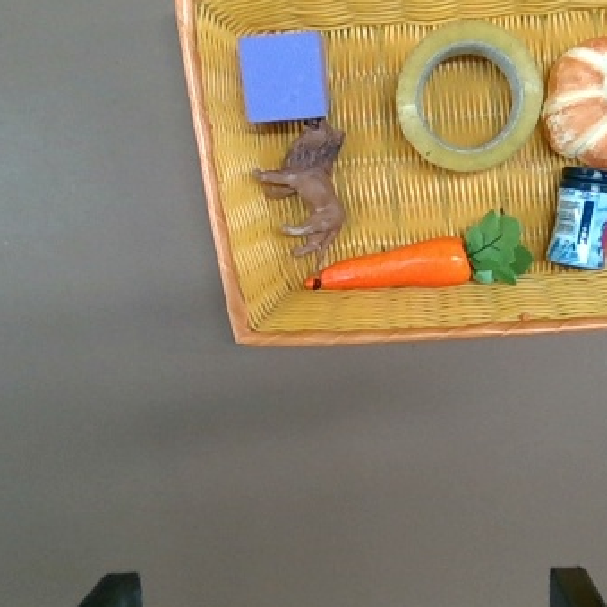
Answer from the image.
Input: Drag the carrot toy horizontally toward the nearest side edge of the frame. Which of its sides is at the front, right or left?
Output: right
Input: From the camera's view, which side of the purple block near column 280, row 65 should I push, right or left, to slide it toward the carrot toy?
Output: left
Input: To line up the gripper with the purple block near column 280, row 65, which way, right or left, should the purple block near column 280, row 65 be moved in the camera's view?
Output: right
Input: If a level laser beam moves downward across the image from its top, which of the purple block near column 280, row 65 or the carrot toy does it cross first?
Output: the purple block
